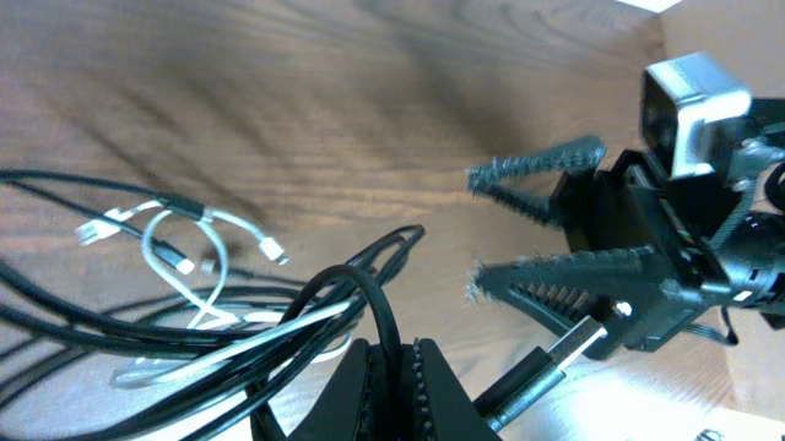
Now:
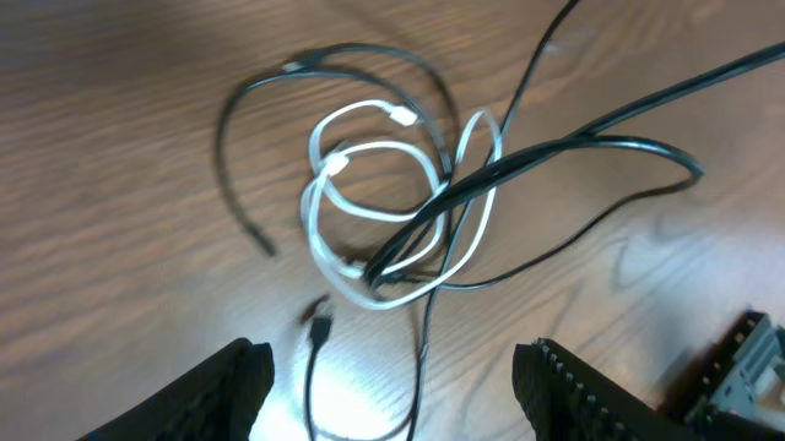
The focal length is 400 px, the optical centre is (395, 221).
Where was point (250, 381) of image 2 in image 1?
on the gripper
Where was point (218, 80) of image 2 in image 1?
[239, 109]
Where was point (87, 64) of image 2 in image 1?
[154, 70]
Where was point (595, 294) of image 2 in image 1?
[487, 375]
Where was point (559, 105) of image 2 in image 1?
[492, 212]
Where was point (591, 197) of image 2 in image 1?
hidden
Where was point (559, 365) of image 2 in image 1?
on the gripper
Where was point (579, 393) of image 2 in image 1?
on the gripper
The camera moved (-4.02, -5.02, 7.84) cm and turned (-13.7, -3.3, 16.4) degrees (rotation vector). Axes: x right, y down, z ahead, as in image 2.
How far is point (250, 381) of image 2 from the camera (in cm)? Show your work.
Match in image 1: it moves with the camera, so can't triangulate
Estimated depth ≈ 9.2 cm
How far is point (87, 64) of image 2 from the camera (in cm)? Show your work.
Match in image 1: (154, 70)
Lens distortion: small
Corrected for the turn = (154, 70) rotated by (13.7, 3.3, -16.4) degrees = (113, 38)
Parallax in x = 113 - 87 = 26 px
Pixels from centre = 113 - 395 = -282 px
Depth = (focal length · move right - pixels from centre · move ahead) / parallax = (400 · (-4.02) - (-282) · 7.84) / 26 = (-1608 - (-2210.88)) / 26 = 602.88 / 26 = 23.2 cm
